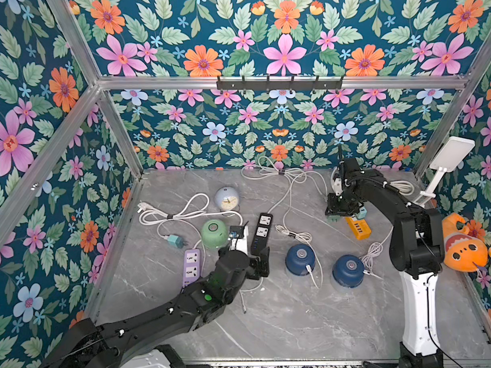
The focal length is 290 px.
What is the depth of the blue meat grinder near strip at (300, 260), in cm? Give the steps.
Endpoints: (286, 260), (315, 260)
Physical span ≈ 8.7 cm
Span in pixels = 315 - 286 = 29 px
Depth = focal length × physical span / span in pixels = 290 × 8.7 / 29 = 87.0 cm
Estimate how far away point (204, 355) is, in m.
0.797
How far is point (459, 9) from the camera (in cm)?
80.1
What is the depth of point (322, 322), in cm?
84.7
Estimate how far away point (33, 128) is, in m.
0.724
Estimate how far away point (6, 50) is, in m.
0.643
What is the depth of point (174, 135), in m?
1.127
